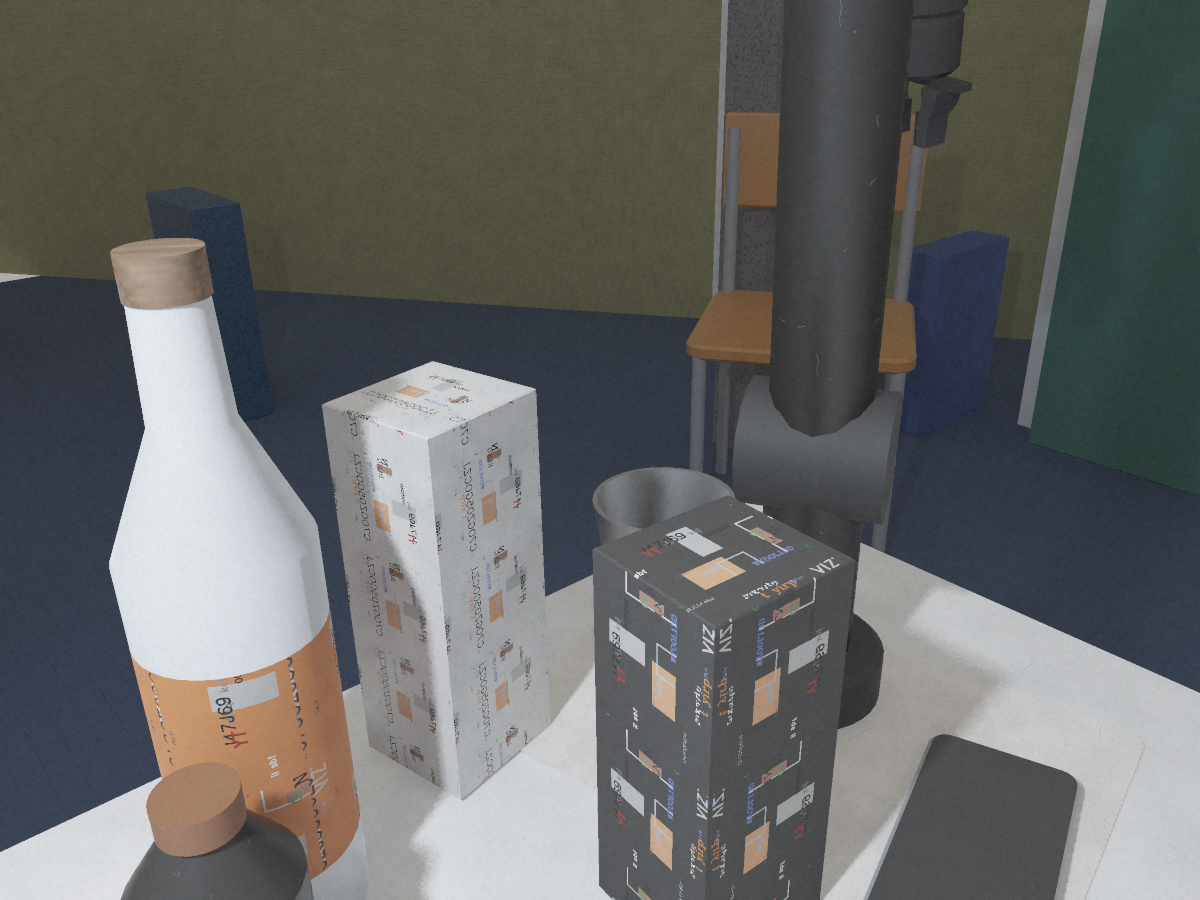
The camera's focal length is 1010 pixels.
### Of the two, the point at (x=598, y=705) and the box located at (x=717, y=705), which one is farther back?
the point at (x=598, y=705)

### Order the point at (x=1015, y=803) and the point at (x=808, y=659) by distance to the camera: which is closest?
the point at (x=808, y=659)

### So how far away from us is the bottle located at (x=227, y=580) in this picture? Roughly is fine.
36 cm

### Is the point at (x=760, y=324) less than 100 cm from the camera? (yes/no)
no

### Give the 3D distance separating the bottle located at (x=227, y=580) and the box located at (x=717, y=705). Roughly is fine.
18 cm

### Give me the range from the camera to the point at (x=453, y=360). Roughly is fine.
329 cm

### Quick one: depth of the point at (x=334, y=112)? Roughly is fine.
371 cm

